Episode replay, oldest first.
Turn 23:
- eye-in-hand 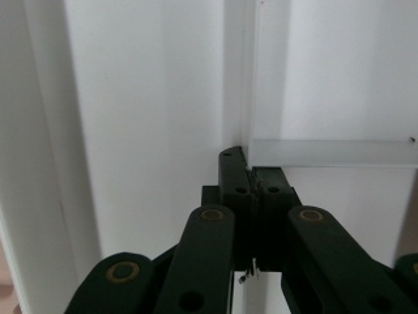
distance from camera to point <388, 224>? 166 mm.
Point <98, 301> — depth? 50 mm.
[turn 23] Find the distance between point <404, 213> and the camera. 164 mm.
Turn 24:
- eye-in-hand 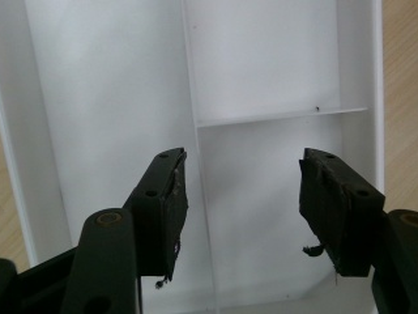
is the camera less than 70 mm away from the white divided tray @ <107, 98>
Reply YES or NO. NO.
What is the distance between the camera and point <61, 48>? 140 mm.
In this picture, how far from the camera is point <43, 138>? 145 mm.
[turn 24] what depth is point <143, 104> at 145 mm.
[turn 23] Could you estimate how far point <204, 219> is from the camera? 72 mm.
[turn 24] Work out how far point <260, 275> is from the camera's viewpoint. 160 mm.
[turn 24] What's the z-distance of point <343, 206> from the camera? 75 mm.
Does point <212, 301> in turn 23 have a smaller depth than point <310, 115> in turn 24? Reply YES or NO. YES.
